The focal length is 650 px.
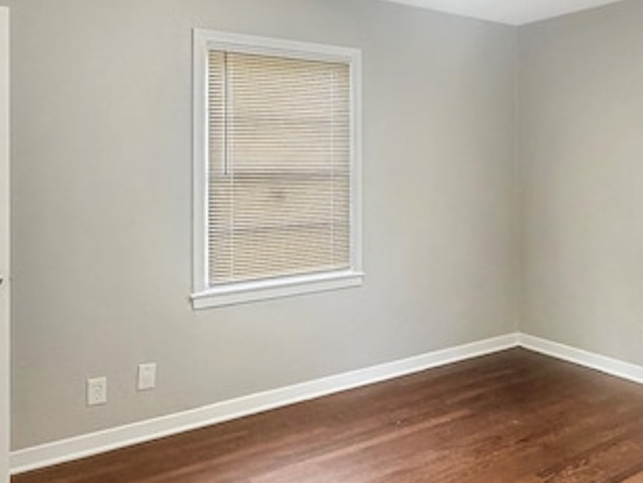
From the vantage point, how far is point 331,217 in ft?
13.9

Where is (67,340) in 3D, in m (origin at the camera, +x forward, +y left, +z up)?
(3.51, 1.21, -0.47)

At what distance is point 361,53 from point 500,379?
2.35 metres

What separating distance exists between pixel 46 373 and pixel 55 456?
1.35 ft

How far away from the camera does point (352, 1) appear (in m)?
4.12

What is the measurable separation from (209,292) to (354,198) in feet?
3.56

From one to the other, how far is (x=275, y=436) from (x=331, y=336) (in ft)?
2.63

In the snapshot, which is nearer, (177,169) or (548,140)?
(177,169)

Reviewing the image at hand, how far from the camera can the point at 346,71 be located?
4179 mm

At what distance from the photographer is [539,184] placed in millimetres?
4714

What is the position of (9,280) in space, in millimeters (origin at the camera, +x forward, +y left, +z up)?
(3114, 1310, -152)

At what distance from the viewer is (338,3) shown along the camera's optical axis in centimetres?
407

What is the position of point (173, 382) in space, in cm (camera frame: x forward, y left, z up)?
(379, 77, -75)

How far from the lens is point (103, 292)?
358 centimetres

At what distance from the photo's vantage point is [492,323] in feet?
16.1

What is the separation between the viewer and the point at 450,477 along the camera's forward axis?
9.87ft

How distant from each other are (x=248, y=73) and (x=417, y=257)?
1678 millimetres

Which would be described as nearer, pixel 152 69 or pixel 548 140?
pixel 152 69

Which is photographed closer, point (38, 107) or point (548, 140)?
point (38, 107)

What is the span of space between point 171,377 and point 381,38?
2.44m

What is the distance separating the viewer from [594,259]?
433 centimetres
